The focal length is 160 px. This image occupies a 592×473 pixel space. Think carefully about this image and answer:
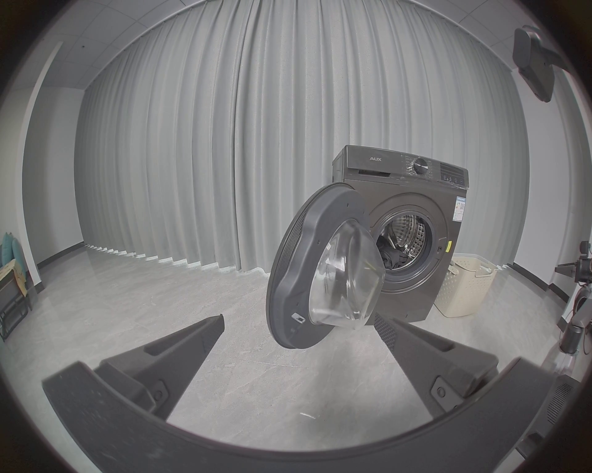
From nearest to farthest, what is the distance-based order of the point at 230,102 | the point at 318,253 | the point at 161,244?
1. the point at 318,253
2. the point at 230,102
3. the point at 161,244

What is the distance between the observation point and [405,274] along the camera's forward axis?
641mm

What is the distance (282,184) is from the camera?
41.51 inches

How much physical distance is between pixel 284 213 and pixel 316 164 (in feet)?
1.316

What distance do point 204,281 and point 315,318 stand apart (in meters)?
1.079

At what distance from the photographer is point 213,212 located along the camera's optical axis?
43.38 inches

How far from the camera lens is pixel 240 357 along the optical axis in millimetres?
570

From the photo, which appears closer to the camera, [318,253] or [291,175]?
[318,253]

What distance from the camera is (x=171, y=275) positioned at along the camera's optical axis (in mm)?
1121

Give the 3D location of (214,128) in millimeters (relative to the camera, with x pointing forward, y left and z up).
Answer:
(918, 566, 759)

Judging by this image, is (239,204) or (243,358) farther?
(239,204)

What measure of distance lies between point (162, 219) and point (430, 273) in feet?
6.461

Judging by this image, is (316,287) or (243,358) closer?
(316,287)

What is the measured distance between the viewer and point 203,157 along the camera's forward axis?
3.321ft

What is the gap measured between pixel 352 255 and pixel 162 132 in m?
1.636

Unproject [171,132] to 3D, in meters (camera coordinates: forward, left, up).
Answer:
(0.951, 1.000, 0.846)

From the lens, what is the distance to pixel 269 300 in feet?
0.839

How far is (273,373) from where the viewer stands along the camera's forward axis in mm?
513

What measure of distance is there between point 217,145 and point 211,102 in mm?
363

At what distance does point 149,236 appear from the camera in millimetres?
1248

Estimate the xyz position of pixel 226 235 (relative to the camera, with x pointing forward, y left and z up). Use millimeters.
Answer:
(1181, 533, 9)

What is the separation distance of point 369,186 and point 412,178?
0.175 metres

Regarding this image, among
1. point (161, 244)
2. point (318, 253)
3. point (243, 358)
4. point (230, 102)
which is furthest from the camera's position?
point (161, 244)
